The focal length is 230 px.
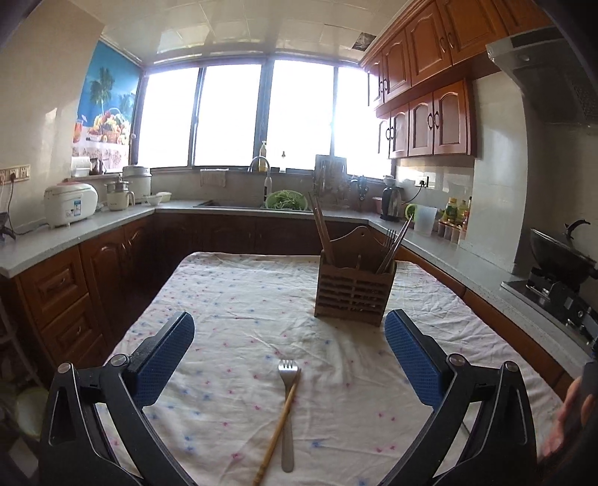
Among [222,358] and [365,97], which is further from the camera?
[365,97]

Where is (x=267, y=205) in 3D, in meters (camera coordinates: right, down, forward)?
(-0.150, -0.294, 1.669)

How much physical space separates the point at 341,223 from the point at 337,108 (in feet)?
4.150

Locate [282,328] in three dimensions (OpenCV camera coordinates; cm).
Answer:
(-1.0, 15.5, 41.2)

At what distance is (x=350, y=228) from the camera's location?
1.457 meters

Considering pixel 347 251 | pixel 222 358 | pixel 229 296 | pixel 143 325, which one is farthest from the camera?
pixel 229 296

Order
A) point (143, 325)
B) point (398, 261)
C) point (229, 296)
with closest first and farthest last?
point (143, 325) < point (229, 296) < point (398, 261)

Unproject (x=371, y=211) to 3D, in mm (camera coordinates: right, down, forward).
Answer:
(706, -288, 1843)

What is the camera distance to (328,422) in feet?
0.721

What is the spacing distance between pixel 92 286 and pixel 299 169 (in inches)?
72.57

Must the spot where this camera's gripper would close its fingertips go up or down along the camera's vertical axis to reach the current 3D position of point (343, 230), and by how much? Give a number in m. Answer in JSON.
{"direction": "up", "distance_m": 0.130}

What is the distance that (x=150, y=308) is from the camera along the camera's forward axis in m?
0.414

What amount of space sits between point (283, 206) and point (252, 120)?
98.8 cm

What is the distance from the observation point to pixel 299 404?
249 mm

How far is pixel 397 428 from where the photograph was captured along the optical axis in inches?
7.77

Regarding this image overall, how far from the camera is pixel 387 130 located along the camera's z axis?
5.304 feet

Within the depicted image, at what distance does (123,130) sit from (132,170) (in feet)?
2.176

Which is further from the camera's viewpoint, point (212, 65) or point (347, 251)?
point (212, 65)

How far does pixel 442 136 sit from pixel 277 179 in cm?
132.9

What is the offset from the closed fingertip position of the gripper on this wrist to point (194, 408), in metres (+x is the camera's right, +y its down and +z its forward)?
(-0.116, 0.170, 0.088)

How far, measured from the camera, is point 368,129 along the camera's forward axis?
1954 millimetres

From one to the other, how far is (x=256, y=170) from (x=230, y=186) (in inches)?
10.14

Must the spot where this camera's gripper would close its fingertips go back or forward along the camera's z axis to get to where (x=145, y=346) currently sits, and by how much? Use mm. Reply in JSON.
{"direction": "back", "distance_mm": 59}

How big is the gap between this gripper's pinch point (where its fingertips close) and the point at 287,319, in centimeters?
33.4

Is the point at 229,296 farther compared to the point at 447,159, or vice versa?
the point at 447,159

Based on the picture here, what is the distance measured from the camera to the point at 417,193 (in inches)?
66.70

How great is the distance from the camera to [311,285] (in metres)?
0.596
